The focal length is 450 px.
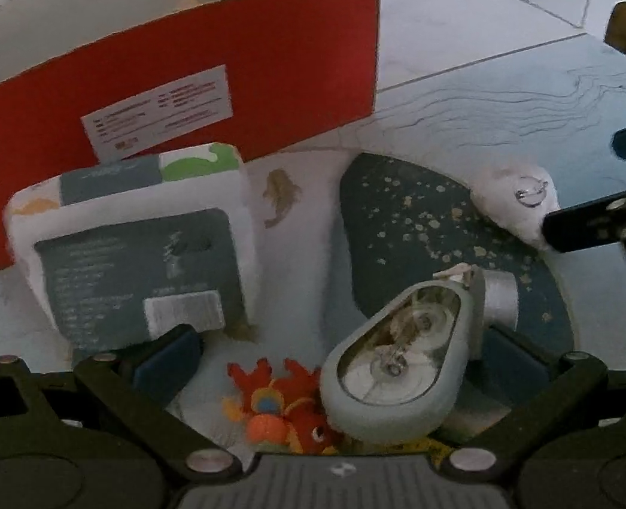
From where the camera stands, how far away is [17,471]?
0.053m

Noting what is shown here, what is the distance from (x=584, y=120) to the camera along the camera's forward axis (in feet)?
0.950

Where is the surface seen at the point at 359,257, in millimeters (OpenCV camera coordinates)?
(24, 1, 226)

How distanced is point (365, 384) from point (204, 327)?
0.232 ft

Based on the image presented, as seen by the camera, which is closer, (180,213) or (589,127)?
(180,213)

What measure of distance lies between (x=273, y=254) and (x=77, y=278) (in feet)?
0.326

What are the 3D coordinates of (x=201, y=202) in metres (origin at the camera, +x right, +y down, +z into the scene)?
(-0.043, -0.020, 0.169)

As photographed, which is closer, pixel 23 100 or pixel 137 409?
pixel 137 409

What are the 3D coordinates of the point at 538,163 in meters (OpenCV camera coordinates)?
(0.147, -0.058, 0.262)

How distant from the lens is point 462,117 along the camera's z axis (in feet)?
0.960

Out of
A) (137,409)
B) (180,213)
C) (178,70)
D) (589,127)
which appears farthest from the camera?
(589,127)

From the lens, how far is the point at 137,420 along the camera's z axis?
74 millimetres

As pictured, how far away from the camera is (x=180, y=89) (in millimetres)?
213

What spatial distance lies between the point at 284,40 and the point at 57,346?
0.658ft

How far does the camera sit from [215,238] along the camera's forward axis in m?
0.174

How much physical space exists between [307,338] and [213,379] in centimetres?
4.6

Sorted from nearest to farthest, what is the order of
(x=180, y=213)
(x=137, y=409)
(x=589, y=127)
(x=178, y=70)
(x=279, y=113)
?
(x=137, y=409)
(x=180, y=213)
(x=178, y=70)
(x=279, y=113)
(x=589, y=127)

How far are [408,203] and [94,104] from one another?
176 millimetres

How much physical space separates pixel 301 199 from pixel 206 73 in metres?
0.088

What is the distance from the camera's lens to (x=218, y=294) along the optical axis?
17.9 centimetres

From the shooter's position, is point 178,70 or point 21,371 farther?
point 178,70

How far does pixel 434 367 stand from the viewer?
0.154 m

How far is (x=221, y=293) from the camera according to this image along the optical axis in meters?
0.179
